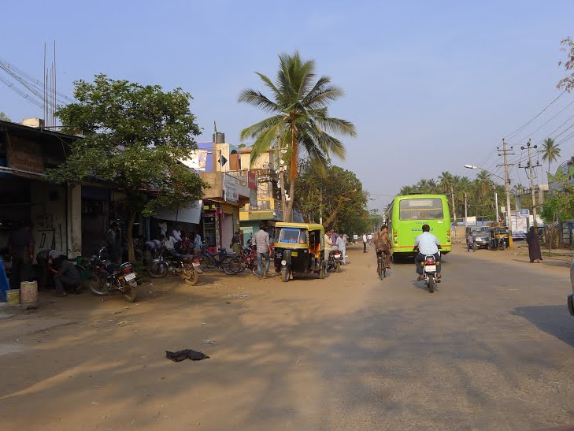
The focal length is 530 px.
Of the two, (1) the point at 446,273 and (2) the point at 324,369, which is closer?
(2) the point at 324,369

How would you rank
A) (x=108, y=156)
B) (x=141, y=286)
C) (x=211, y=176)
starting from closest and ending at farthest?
(x=108, y=156), (x=141, y=286), (x=211, y=176)

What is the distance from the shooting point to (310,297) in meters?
13.6

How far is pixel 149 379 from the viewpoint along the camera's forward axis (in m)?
6.08

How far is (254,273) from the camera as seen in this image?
1905cm

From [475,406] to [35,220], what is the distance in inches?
533

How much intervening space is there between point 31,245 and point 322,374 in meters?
10.6

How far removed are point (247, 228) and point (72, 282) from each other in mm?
28367

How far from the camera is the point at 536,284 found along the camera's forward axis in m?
14.2

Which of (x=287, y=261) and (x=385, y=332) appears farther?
(x=287, y=261)

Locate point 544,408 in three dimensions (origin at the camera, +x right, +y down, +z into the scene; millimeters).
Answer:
(2246, 1683, 4493)

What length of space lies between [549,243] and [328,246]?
20.2 meters

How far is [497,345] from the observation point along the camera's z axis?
278 inches

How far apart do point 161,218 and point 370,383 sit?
16903 mm

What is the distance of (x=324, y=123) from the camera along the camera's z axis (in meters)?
25.2

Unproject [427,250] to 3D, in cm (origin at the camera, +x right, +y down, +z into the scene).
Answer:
(358, 90, 1331)

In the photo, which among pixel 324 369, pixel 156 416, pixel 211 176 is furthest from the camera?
pixel 211 176

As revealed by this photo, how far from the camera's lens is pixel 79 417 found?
189 inches

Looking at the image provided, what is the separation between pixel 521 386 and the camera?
518cm

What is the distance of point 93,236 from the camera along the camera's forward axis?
17214 millimetres

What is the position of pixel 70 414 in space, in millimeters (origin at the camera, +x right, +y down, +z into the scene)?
(-1950, 1793, 4919)

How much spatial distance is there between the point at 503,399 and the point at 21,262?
12.4 m

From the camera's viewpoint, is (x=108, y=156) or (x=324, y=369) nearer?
(x=324, y=369)
